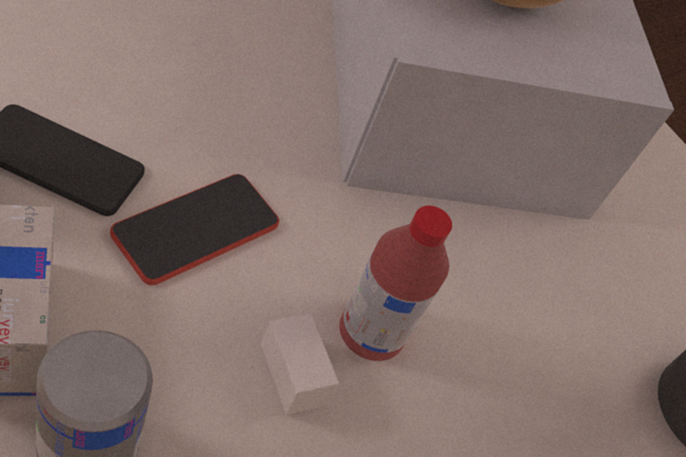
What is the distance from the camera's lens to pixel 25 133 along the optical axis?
2.734ft

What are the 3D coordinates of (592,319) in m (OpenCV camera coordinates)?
(0.243, 0.089, 0.889)

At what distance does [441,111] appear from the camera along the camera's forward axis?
0.832m

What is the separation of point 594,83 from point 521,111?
0.072 m

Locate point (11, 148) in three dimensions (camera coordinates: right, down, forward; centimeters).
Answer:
(-29.7, -7.2, 82.0)

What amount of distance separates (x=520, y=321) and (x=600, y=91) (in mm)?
226

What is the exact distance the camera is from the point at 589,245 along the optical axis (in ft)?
3.113

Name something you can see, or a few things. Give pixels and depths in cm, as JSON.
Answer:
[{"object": "bottle", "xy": [397, 285], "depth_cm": 70.9}, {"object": "can", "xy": [92, 397], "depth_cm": 59.0}]

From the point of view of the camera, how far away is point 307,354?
2.412ft

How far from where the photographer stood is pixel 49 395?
58.3 centimetres

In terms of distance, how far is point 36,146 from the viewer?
0.828 m

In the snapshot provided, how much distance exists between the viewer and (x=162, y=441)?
700mm

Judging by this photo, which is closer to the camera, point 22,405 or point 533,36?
point 22,405

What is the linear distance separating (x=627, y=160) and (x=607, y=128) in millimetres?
56

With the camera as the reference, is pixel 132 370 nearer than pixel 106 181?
Yes

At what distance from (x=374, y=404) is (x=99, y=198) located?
0.990ft

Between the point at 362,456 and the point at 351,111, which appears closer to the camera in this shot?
the point at 362,456

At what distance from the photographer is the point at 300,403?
73.1 cm
